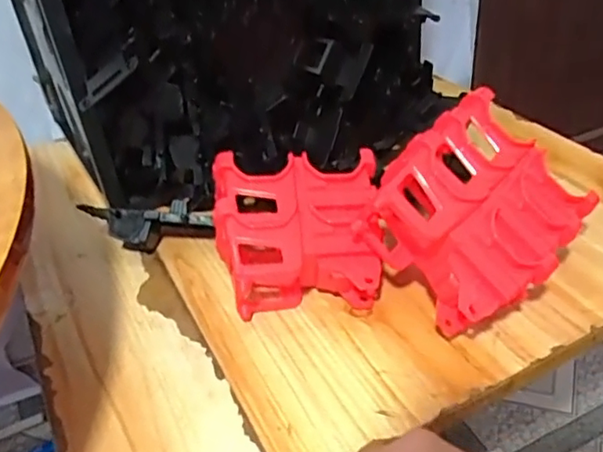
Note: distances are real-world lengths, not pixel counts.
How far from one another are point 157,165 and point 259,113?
0.409ft

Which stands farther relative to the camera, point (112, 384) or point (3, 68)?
point (3, 68)

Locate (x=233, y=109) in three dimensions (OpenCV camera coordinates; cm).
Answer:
(-7.2, -12.3, 63.5)

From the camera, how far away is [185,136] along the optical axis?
64.6 centimetres

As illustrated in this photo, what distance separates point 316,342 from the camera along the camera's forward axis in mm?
509

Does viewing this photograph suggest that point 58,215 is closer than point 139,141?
No

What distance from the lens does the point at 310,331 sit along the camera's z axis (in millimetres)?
521

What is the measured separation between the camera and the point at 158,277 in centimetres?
59.3

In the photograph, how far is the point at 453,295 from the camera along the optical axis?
0.477m

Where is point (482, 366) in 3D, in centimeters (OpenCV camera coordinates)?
(14.5, 11.3, 48.0)

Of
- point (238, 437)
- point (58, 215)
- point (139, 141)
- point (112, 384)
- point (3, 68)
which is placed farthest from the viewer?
point (3, 68)

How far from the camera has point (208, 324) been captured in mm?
534

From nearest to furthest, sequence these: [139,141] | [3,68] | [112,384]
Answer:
[112,384], [139,141], [3,68]

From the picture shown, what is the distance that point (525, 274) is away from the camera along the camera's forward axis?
0.468m

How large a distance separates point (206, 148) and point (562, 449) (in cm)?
79.2

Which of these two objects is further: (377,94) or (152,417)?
(377,94)

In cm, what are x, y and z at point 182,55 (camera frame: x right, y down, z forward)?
(-12.8, -18.3, 63.9)

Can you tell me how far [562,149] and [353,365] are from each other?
412mm

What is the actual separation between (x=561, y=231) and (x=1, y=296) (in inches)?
16.67

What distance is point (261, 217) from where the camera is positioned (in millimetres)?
523

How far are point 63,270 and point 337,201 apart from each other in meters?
0.295

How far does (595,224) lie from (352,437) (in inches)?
13.61

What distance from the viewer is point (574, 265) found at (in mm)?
563
